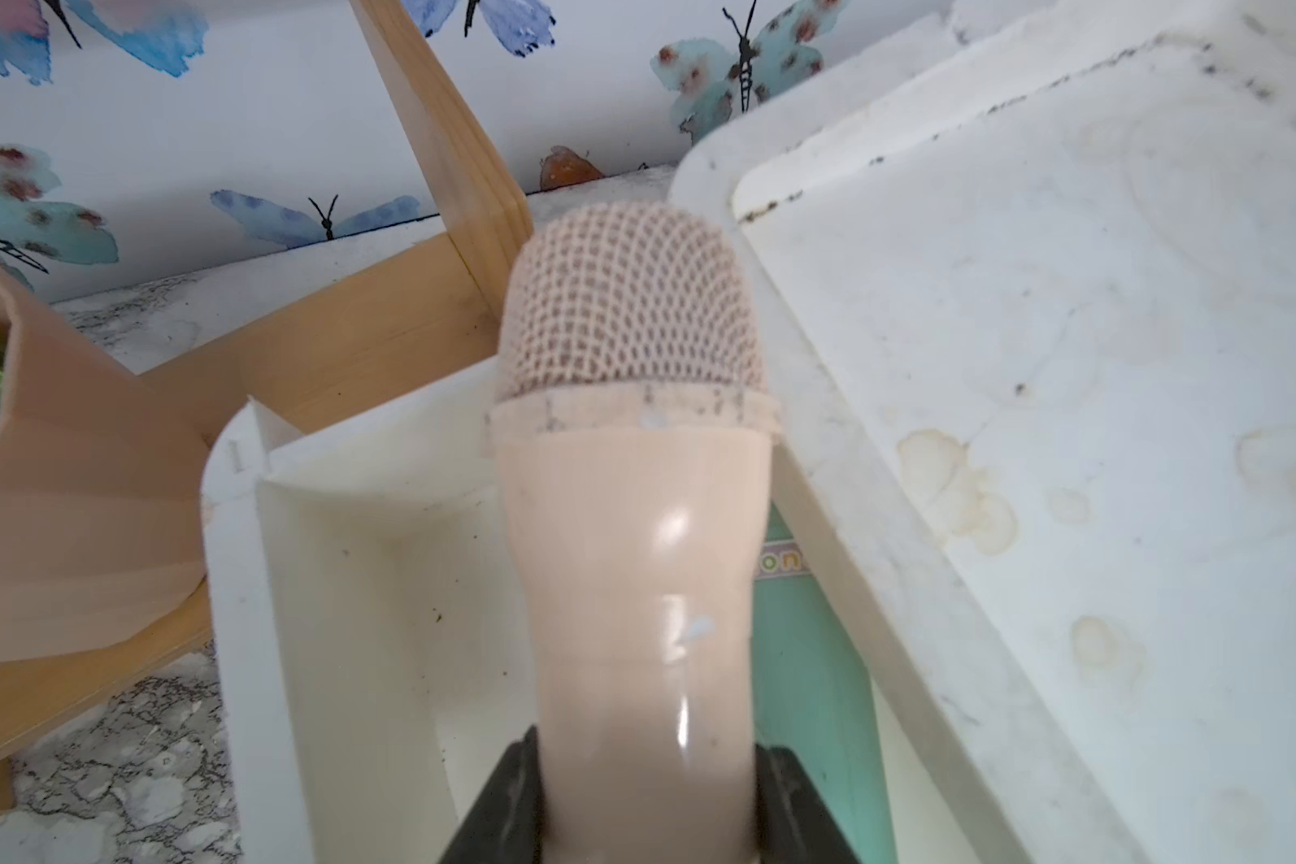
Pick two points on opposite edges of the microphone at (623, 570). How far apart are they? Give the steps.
Actual size ≈ 3.4 cm
Edges: (517, 570), (754, 570)
Size in the image = 754 - 517 = 237 px
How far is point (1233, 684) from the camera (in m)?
0.10
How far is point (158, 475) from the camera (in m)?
0.22
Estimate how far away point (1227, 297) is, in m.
0.12
